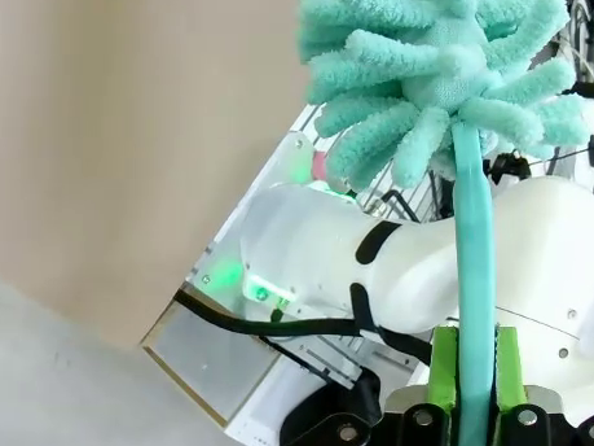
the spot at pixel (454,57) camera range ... 11.9 centimetres
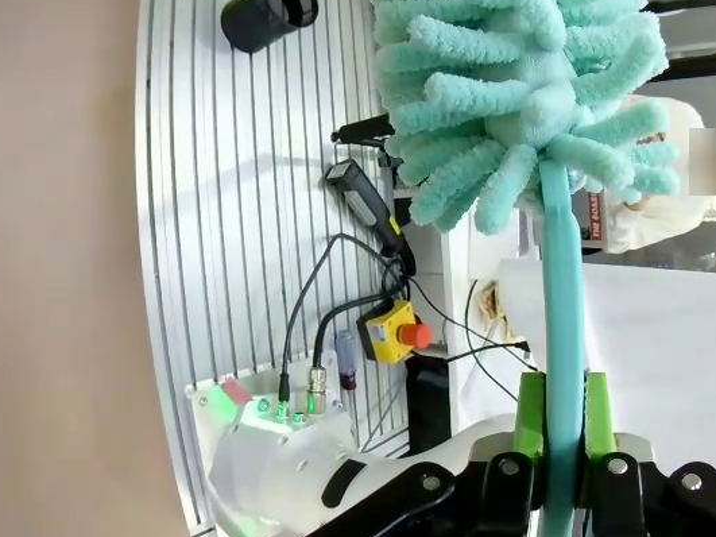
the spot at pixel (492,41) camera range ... 11.8 centimetres
